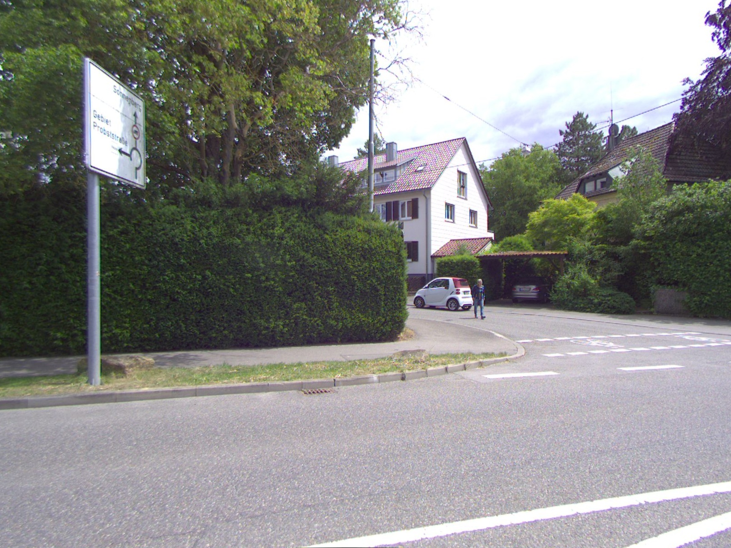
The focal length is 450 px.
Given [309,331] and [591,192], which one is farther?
[591,192]

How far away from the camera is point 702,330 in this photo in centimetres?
1480

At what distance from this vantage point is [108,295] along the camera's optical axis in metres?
9.54

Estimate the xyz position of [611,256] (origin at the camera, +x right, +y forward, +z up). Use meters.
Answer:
(13.71, 25.53, 0.95)

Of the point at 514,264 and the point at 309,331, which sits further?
the point at 514,264

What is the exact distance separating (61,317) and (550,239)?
23.9 metres

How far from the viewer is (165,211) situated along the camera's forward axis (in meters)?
10.2

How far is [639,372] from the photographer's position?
314 inches

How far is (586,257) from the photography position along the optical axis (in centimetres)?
2717

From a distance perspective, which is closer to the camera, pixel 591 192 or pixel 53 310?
pixel 53 310

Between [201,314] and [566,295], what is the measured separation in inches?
701

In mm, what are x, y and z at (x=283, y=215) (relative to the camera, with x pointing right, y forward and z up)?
(-2025, 11091, 1393)

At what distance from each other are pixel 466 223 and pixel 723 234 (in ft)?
60.5

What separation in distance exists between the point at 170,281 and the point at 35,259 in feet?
8.59

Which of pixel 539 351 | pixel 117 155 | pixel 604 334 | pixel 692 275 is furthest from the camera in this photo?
pixel 692 275

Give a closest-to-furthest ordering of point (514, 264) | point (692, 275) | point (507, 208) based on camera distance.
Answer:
point (692, 275), point (514, 264), point (507, 208)

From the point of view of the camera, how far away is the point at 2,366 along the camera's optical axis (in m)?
7.85

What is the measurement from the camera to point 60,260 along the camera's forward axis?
9.23 m

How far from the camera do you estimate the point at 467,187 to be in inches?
1421

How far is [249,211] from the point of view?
1084cm

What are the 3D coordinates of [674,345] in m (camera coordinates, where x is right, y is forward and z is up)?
(7.80, 11.62, -1.73)

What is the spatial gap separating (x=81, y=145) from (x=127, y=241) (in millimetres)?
3776

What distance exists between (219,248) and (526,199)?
1868 inches
